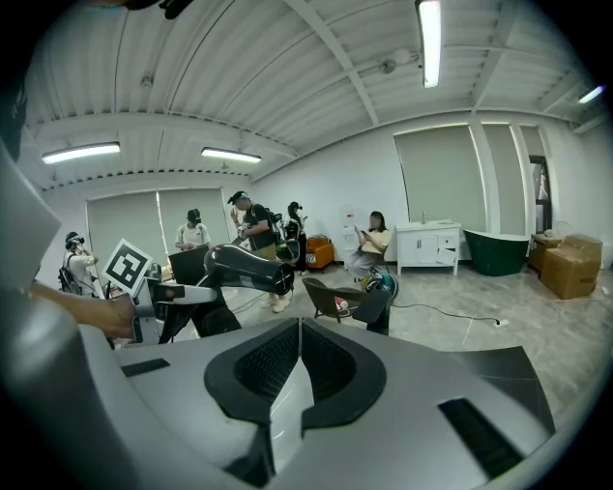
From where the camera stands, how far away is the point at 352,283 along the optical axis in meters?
2.275

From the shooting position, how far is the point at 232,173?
358.6 cm

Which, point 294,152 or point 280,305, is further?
point 294,152

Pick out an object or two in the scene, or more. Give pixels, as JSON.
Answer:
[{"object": "dryer", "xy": [243, 268]}]

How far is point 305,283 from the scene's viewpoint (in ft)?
3.779

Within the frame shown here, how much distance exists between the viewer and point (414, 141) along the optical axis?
198.0 centimetres

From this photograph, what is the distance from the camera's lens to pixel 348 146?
8.504ft

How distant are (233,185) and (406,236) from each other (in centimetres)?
423.8

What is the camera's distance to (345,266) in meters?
2.849

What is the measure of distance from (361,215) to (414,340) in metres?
2.310

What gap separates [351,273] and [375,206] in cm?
142.8

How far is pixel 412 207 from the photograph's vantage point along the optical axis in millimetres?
2295

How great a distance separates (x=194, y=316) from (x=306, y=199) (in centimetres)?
305.6

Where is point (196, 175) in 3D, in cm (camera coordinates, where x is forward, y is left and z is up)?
(288.1, 269.3, 171.4)

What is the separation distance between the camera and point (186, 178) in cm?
269.6

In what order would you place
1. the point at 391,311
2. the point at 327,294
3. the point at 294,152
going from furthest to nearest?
the point at 294,152 → the point at 391,311 → the point at 327,294

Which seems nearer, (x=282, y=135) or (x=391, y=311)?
(x=391, y=311)

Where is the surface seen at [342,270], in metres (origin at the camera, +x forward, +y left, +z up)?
(2.895, -0.735, -0.511)
